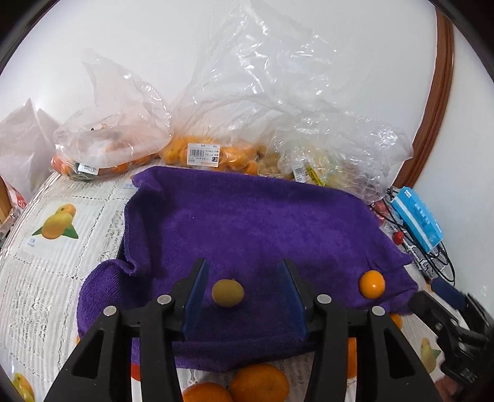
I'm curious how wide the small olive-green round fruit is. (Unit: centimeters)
about 2.6 cm
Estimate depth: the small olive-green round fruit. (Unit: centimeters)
about 14.1 cm
